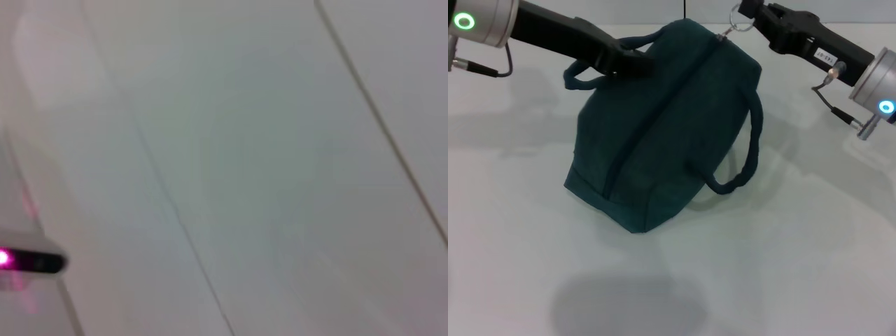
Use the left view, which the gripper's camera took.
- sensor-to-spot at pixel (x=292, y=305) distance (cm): 51.8
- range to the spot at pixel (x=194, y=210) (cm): 60.4
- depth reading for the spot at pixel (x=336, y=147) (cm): 42.4
